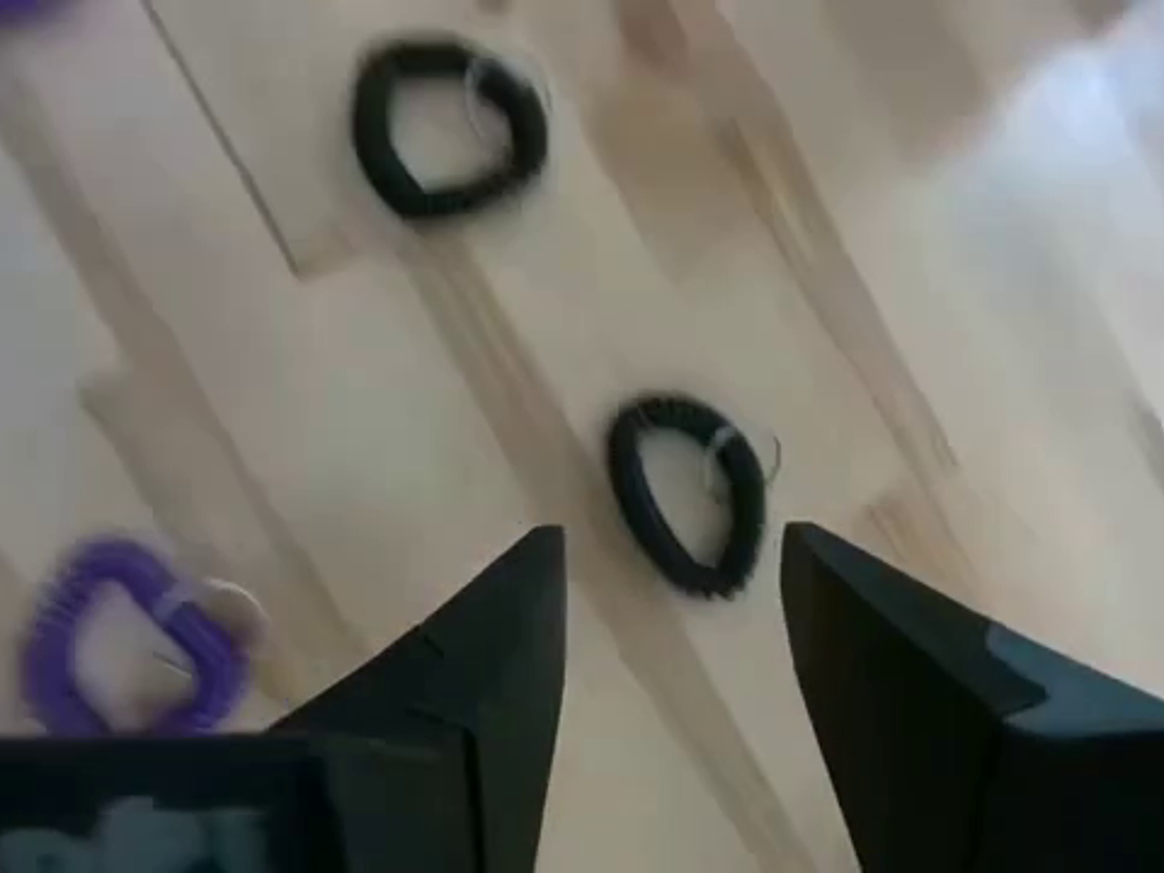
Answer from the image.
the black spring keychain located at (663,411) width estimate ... 42 millimetres
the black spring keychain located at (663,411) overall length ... 59 millimetres
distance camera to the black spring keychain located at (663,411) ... 217 millimetres
